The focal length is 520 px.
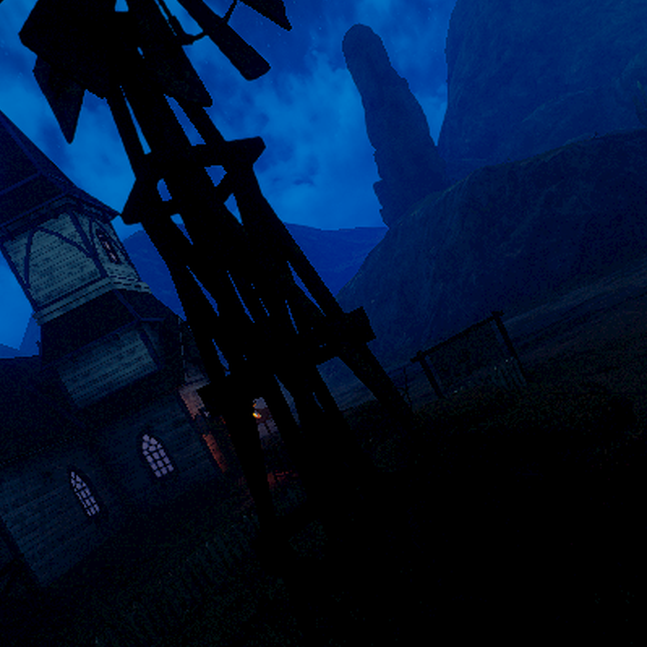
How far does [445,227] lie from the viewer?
5409cm

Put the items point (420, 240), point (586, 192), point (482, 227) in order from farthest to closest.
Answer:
1. point (420, 240)
2. point (482, 227)
3. point (586, 192)

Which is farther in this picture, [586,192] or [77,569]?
[586,192]

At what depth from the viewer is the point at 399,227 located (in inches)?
2526

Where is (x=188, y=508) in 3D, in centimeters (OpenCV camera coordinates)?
(-544, 771, 2171)

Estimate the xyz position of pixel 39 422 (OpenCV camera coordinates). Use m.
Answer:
(-10.42, 3.81, 20.71)

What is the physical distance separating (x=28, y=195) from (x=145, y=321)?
21.3ft

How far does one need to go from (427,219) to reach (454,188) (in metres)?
4.77

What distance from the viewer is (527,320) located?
29.1 m

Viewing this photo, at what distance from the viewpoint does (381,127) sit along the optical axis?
78.1 m

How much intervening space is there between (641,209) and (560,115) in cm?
5009

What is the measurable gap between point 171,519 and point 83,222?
12.7 meters

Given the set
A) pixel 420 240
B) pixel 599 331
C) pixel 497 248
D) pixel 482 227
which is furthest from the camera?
pixel 420 240

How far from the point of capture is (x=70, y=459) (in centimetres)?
2028

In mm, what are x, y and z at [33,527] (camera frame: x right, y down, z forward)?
(-8936, 6465, 16993)

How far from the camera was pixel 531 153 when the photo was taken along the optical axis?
78505 mm

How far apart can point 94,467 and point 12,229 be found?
991cm

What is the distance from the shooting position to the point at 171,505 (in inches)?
858

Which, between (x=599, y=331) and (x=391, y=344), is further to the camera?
(x=391, y=344)

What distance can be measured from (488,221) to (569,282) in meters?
12.9

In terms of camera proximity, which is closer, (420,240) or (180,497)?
(180,497)

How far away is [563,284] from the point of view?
35.6 meters

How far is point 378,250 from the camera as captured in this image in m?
70.9
